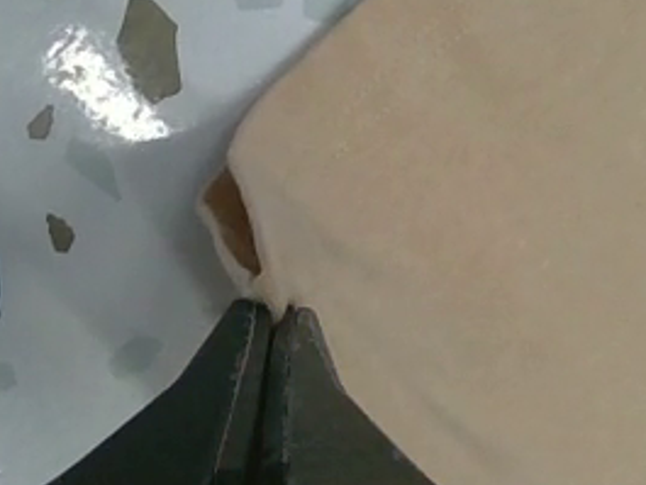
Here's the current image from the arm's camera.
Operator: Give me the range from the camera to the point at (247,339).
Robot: ~12.4 cm
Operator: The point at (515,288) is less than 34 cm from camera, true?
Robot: yes
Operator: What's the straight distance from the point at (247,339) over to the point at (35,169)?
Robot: ~7.8 cm
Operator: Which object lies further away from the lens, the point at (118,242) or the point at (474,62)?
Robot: the point at (474,62)
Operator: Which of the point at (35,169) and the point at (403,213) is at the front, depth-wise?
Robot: the point at (35,169)
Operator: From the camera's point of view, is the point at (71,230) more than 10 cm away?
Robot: yes
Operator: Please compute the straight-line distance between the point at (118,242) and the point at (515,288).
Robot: ~10.2 cm
